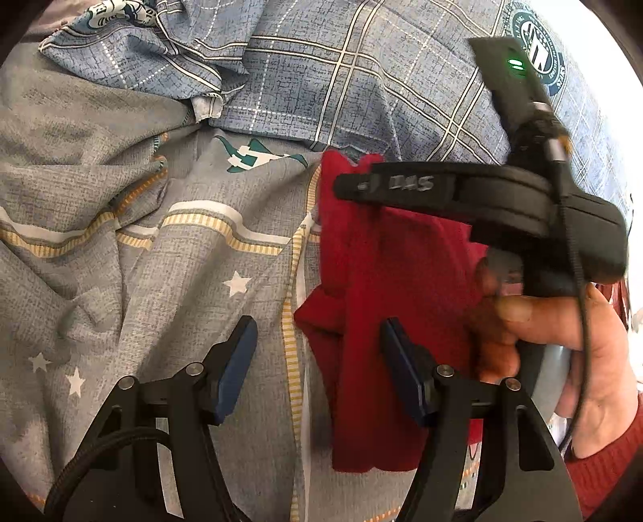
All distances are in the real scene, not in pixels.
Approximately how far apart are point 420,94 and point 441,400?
27.8 cm

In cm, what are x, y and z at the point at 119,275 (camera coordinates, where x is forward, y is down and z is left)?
(10.8, 0.7, 11.3)

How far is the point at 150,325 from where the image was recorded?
0.278 feet

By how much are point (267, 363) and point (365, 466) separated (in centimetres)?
6.9

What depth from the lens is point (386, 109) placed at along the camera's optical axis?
0.690 feet

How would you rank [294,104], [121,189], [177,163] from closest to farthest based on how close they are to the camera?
[121,189], [177,163], [294,104]

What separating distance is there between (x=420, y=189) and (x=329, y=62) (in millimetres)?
205

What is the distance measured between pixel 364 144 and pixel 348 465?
0.928 ft

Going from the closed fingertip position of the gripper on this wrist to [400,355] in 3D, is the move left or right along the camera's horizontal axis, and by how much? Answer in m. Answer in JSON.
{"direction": "right", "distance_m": 0.032}

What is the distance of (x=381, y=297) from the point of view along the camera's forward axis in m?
0.121

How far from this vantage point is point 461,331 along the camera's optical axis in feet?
0.386

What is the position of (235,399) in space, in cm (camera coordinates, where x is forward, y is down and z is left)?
(7.5, 4.9, 2.9)

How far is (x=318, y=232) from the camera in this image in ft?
0.540

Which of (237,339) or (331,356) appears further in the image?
(331,356)

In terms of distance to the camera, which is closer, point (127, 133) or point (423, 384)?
point (423, 384)

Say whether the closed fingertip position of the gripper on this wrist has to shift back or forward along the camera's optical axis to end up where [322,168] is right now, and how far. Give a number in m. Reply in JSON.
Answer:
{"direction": "forward", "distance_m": 0.049}

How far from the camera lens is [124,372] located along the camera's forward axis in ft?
0.225

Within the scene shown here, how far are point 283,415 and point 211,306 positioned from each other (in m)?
0.065

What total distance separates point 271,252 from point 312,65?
0.643ft

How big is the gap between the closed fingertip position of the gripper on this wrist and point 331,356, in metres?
0.019

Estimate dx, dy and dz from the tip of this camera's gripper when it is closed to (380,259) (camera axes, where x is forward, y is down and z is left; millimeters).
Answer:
(2, -37, -34)

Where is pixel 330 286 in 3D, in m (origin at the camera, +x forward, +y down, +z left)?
(0.128, 0.013, -0.006)

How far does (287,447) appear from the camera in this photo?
9.2 centimetres

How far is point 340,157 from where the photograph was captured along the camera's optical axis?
185 millimetres

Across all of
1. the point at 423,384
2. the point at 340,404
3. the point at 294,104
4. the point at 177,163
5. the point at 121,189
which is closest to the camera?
the point at 423,384

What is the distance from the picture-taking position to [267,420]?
0.319 feet
